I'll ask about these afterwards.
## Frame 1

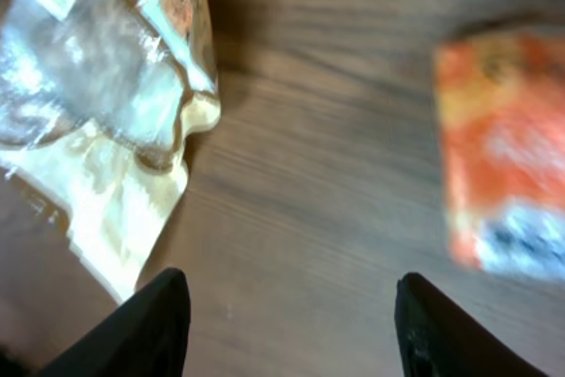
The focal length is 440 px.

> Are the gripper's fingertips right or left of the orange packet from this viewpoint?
left
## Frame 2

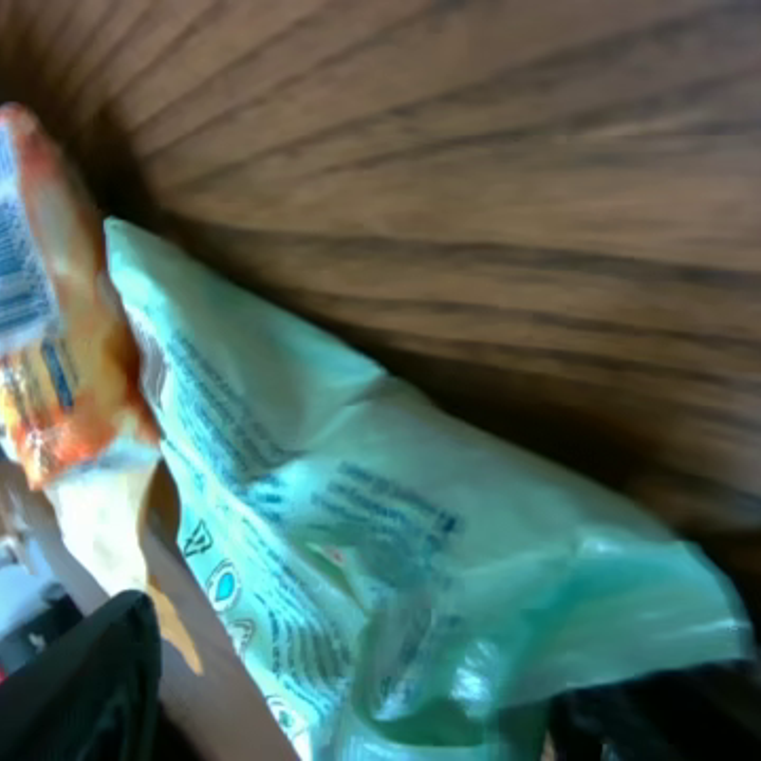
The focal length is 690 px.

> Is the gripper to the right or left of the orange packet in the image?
right
